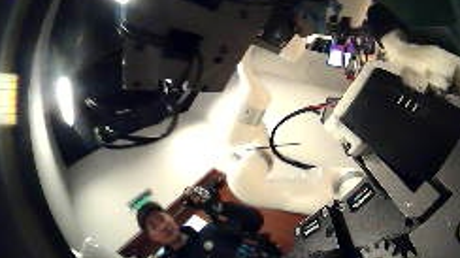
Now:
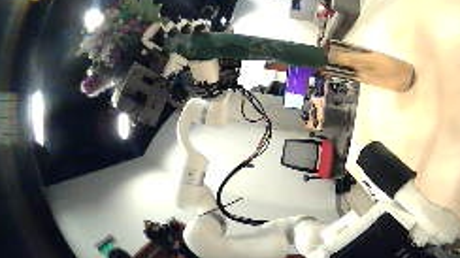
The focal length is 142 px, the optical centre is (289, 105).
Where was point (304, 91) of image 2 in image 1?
[350, 51]
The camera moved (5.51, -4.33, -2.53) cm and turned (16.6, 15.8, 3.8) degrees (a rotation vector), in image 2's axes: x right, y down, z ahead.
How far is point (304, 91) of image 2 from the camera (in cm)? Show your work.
In image 1: (350, 51)
Lens distortion: too large to triangulate
Depth ≈ 209.8 cm
